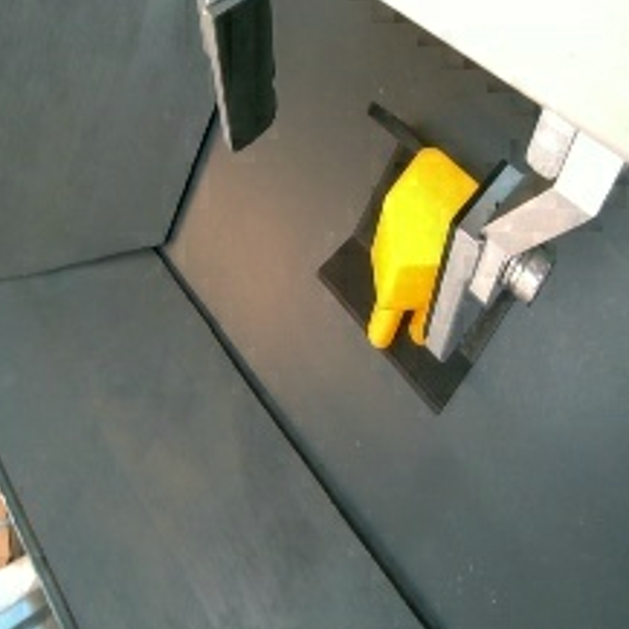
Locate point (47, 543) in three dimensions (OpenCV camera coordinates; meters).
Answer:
(-0.224, 0.144, 0.380)

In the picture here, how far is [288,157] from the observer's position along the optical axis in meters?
0.397

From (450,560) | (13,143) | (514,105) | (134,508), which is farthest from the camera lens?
(13,143)

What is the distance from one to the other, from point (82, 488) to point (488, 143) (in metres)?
0.393

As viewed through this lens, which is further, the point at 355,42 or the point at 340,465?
the point at 340,465

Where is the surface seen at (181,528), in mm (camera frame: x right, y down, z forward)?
(-113, 136, 384)

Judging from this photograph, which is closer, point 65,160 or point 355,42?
point 355,42

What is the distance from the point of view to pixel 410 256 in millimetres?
234

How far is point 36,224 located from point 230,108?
1.295 feet

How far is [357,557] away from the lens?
37.6 cm

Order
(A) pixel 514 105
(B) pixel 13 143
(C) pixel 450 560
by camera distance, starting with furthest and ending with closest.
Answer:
(B) pixel 13 143 > (C) pixel 450 560 > (A) pixel 514 105

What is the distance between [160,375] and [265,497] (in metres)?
0.135

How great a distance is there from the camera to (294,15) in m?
0.382

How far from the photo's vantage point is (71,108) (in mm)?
412

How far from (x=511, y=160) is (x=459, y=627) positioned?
0.881ft

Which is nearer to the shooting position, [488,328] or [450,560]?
[488,328]

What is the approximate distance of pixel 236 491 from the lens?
1.297ft

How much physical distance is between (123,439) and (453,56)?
0.365 meters

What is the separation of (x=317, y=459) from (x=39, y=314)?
30.3 centimetres

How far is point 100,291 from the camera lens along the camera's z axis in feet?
1.532

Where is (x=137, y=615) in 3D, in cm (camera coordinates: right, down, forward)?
(-14.1, 18.0, 36.2)

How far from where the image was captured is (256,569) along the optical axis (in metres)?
0.373

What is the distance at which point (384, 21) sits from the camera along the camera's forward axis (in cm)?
34.4
